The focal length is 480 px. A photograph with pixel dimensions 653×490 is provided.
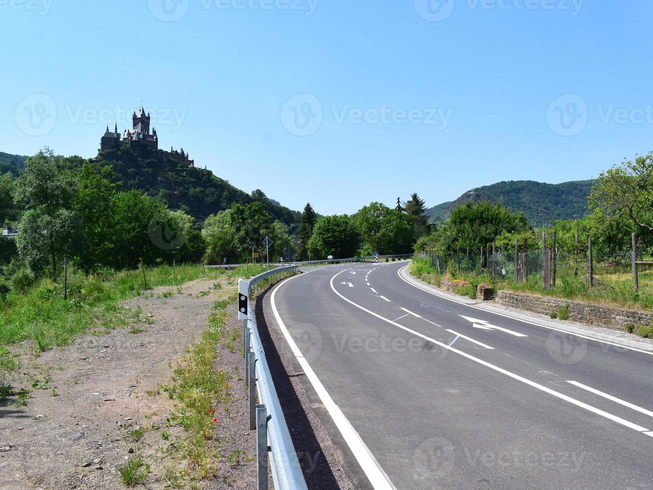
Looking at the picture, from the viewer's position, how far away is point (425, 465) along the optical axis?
4595mm

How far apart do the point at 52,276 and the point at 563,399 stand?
137 ft

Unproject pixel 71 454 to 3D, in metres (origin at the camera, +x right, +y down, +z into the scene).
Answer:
(-2.53, 2.07, 4.76)

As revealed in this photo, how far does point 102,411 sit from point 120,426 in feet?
2.40

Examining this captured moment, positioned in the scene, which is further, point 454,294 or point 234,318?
point 454,294

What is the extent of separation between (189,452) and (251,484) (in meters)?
0.88

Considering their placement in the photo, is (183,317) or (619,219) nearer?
(183,317)

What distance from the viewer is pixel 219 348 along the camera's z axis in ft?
32.4

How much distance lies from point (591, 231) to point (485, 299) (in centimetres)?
1738

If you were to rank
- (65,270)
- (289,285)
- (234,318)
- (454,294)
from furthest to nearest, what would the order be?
(289,285) > (454,294) > (65,270) > (234,318)

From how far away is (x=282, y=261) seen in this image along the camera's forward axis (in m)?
79.0

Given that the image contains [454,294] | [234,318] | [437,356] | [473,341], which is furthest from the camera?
[454,294]

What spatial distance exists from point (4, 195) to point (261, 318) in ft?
121

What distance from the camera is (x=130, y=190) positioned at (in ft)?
239

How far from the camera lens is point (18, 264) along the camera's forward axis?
42038mm

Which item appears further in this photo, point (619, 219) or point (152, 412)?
point (619, 219)

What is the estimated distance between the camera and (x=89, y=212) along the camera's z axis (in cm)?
5985

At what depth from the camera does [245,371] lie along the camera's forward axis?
7710 millimetres

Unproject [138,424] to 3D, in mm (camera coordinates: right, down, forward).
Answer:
(-2230, 2136, 5693)

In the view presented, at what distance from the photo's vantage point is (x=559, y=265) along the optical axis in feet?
59.8

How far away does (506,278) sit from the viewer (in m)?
22.2

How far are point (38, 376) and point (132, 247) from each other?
204ft

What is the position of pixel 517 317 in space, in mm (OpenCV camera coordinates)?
(6540, 2494, 16155)
